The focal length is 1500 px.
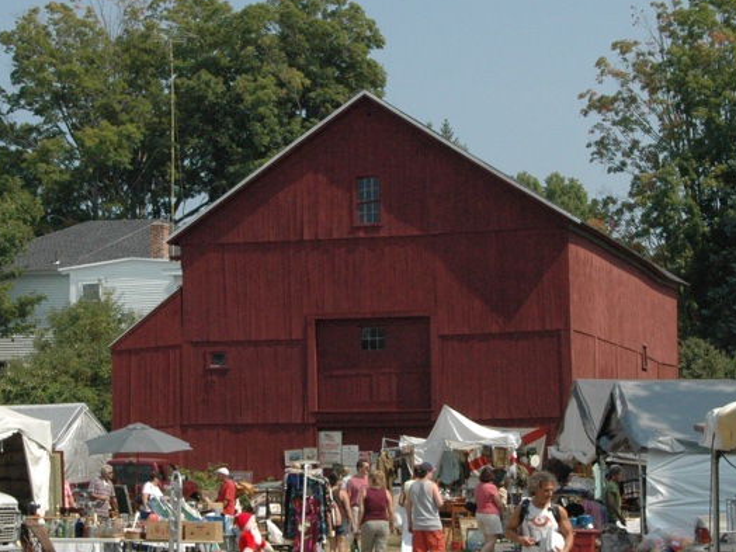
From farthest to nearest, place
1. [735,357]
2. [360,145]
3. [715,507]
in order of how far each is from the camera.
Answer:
1. [735,357]
2. [360,145]
3. [715,507]

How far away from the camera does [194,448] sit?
130ft

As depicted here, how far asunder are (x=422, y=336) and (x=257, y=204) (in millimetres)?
5792

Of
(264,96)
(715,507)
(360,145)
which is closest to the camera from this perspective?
(715,507)

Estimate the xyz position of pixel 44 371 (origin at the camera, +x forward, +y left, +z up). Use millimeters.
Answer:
(50126, 10921, -3219)

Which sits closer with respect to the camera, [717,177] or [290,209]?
[290,209]

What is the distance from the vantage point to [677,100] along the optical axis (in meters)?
60.1

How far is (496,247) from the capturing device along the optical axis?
3848 cm

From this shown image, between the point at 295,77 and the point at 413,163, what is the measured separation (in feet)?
85.8

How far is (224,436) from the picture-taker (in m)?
39.6

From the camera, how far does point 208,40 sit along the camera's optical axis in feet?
225

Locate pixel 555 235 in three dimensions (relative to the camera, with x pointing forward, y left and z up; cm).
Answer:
(3803, -474, 103)

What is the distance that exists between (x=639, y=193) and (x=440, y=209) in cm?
2276

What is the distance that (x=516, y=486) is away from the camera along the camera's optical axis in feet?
100.0

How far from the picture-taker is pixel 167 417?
40.3m

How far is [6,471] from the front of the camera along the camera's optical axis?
87.6ft

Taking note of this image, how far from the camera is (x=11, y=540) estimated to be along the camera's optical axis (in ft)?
63.8

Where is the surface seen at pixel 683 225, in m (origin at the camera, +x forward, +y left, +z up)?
(56.95, -11.91, 1.90)

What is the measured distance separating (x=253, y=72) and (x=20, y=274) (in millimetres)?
18432

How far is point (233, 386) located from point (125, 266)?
2065 centimetres

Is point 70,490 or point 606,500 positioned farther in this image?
point 70,490

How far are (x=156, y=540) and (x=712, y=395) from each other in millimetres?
9835
